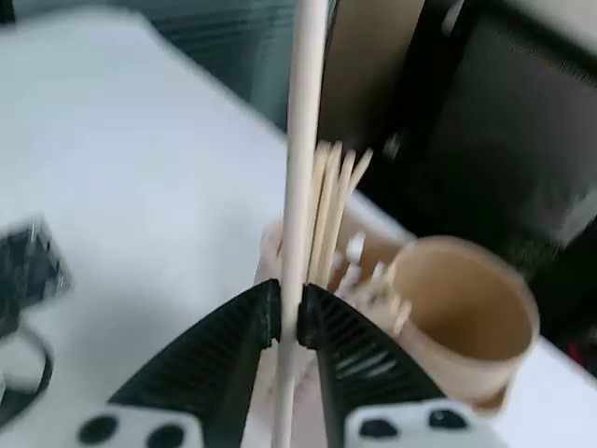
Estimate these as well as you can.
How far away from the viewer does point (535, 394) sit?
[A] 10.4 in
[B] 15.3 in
B
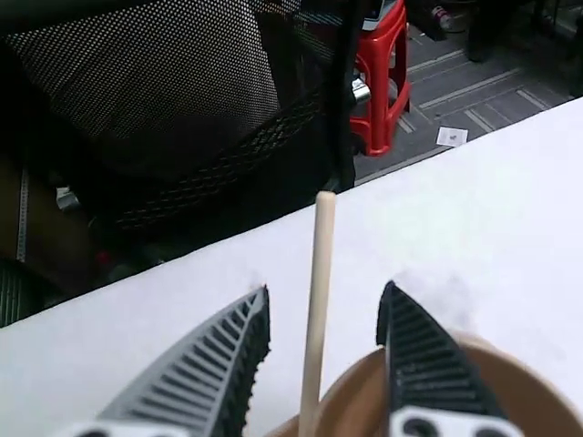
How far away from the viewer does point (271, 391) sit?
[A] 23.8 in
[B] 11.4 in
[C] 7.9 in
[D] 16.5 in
B
